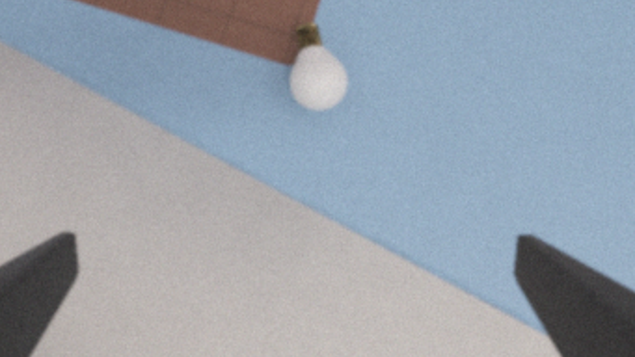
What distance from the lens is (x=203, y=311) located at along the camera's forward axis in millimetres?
1068

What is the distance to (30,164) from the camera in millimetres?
1078

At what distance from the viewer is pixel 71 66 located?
42.2cm

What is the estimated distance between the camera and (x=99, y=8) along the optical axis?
429 millimetres

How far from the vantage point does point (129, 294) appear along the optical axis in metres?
1.063

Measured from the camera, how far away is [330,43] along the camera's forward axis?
0.437m

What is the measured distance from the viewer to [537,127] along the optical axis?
17.33 inches

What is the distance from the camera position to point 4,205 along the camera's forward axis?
3.496 ft

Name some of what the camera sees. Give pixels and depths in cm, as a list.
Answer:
- bulb (315, 71): 39.5 cm
